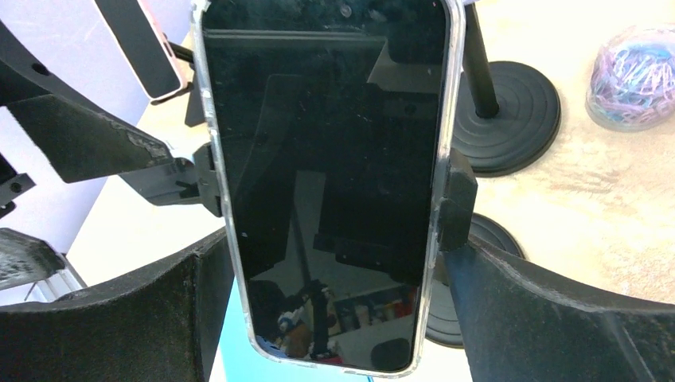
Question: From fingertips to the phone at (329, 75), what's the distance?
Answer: 73 mm.

